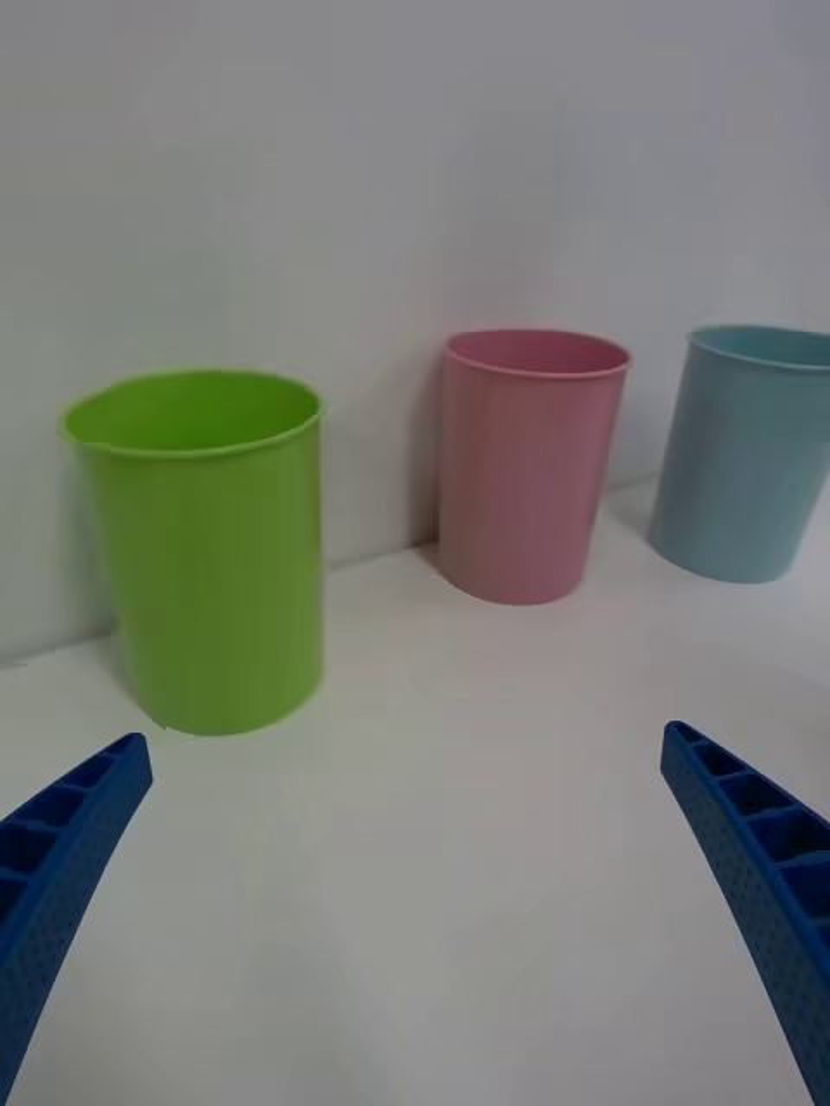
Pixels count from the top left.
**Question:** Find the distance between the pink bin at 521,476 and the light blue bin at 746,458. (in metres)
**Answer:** About 0.222 m.

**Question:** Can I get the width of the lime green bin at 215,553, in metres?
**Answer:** About 0.142 m.

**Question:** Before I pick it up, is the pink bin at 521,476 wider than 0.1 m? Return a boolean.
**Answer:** True

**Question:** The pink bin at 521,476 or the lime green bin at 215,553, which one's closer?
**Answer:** The lime green bin.

